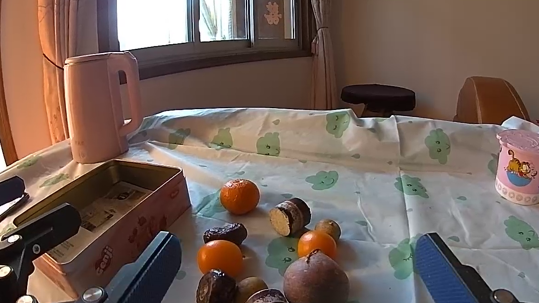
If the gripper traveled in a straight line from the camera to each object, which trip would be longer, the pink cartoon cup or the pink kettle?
the pink kettle
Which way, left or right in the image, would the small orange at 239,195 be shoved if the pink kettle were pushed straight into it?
right
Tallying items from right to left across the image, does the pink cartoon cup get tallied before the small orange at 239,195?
yes
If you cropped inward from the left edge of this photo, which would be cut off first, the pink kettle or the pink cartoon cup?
the pink kettle
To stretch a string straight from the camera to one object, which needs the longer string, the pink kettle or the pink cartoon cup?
the pink kettle
